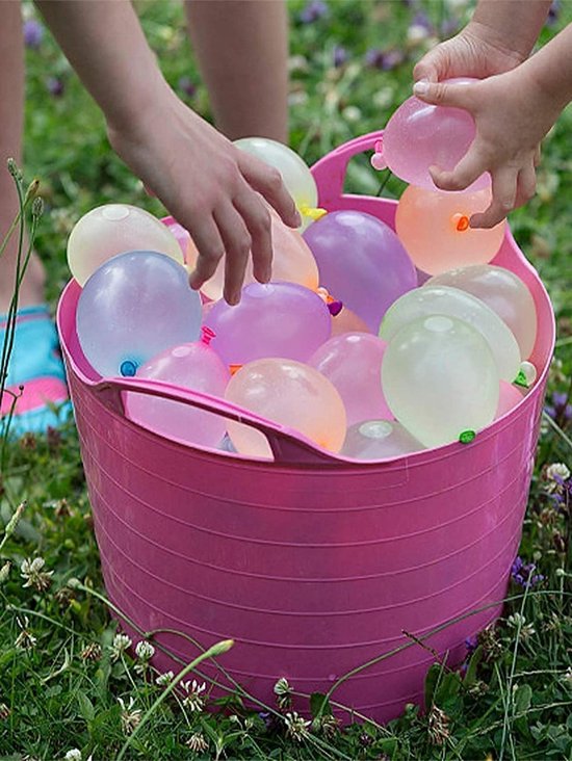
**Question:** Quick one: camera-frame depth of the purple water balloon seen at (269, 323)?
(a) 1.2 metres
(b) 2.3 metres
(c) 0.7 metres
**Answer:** (a) 1.2 metres

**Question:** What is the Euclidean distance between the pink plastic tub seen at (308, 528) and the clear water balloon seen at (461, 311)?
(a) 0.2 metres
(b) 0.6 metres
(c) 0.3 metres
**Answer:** (a) 0.2 metres

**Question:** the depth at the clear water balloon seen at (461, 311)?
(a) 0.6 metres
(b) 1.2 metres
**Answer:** (b) 1.2 metres

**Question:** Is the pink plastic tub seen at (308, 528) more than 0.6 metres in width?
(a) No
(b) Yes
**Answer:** (a) No

